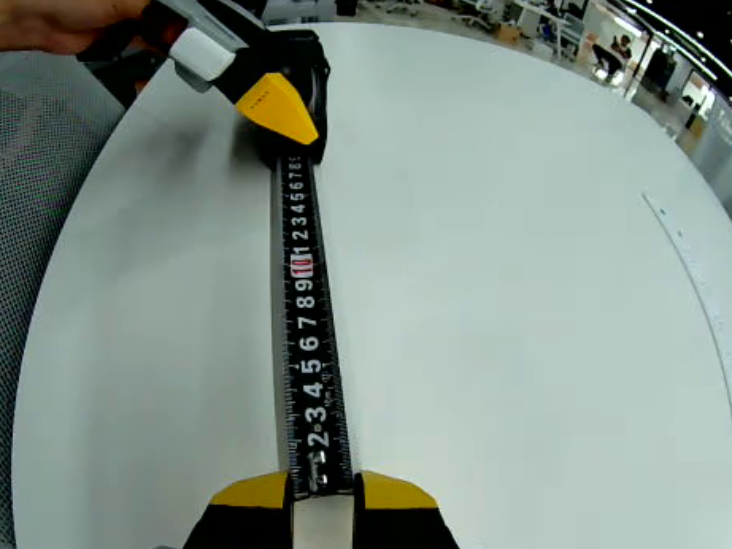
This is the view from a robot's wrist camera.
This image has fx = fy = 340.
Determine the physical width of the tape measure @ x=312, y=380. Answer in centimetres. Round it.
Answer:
2 cm
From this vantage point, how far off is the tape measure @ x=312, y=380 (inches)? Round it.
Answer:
5 in
